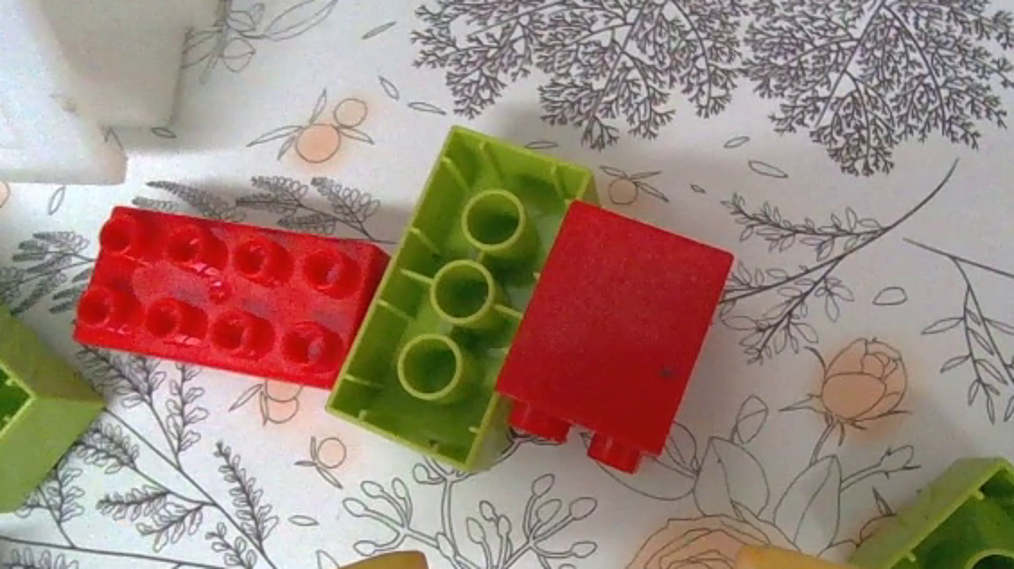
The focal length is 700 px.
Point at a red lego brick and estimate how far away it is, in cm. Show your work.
Position in the image: (232, 297)
Opposite edges: (217, 367), (243, 225)
Apparent size = √((243 − 217)² + (367 − 225)²) = 144 px
Physical size ≈ 3.1 cm
Depth = focal length × physical size ÷ apparent size = 700 × 3.1 ÷ 144 = 15.1 cm
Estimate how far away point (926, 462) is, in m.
0.143
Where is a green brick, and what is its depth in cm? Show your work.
Position in the image: (428, 356)
Opposite edges: (407, 444), (527, 152)
Apparent size = √((527 − 407)² + (444 − 152)²) = 316 px
Physical size ≈ 6.3 cm
Depth = focal length × physical size ÷ apparent size = 700 × 6.3 ÷ 316 = 14.0 cm
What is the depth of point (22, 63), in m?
0.131
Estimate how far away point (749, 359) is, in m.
0.151
